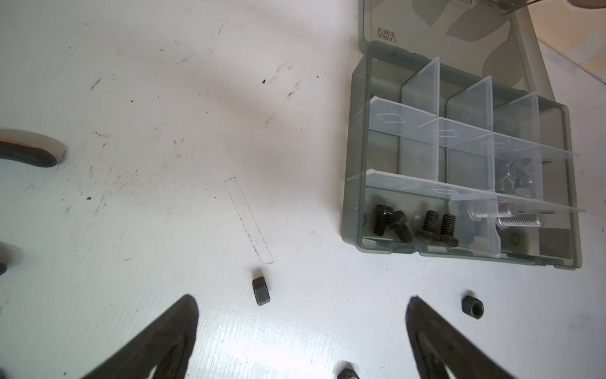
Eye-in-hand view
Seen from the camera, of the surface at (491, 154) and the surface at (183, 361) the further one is the surface at (491, 154).
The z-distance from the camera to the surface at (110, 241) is 0.18 m.
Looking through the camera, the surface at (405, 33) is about 0.29 m away.
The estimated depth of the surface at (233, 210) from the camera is 0.21 m.
